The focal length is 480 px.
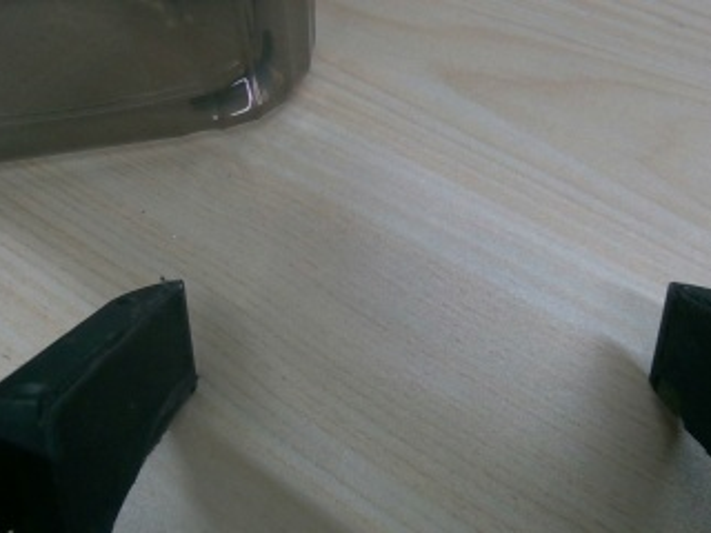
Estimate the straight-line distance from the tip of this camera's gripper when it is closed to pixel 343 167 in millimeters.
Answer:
40

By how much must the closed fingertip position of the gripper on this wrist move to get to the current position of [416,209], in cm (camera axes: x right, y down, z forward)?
(0.1, -2.2, 0.5)

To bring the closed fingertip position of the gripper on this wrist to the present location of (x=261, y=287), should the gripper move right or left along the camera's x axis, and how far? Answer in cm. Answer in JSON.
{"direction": "left", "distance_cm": 3.5}

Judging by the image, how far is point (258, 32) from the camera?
140 millimetres

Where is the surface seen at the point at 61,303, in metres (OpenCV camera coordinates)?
(-0.065, 0.008, 0.109)

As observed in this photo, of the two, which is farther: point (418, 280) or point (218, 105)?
point (218, 105)

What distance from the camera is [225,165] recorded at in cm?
12.6

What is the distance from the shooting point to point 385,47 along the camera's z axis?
0.144 metres

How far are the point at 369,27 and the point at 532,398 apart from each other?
0.117 metres

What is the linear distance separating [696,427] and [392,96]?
0.105 m

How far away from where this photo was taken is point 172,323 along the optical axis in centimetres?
8.0

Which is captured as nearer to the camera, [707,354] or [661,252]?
[707,354]

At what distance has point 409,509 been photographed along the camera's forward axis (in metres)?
0.087

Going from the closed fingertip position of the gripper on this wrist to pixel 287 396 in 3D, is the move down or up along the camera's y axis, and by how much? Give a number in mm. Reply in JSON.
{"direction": "down", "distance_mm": 18}

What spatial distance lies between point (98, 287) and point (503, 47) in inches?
5.03

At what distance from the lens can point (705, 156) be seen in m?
0.121

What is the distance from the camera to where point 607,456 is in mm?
90

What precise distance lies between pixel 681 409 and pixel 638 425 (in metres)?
0.014

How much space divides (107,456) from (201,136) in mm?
89

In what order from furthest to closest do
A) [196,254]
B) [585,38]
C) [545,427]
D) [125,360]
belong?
[585,38] → [196,254] → [545,427] → [125,360]

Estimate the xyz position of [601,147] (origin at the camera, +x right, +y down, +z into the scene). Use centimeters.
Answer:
(6.5, -3.1, 12.4)

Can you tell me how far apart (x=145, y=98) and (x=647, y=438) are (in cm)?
14.5

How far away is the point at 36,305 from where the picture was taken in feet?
0.359

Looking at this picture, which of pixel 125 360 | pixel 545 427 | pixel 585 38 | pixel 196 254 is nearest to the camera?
pixel 125 360

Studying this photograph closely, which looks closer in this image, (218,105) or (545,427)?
(545,427)

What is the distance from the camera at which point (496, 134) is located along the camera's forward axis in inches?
5.00

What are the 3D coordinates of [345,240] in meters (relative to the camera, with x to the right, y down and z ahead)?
(-0.002, -0.006, 0.114)
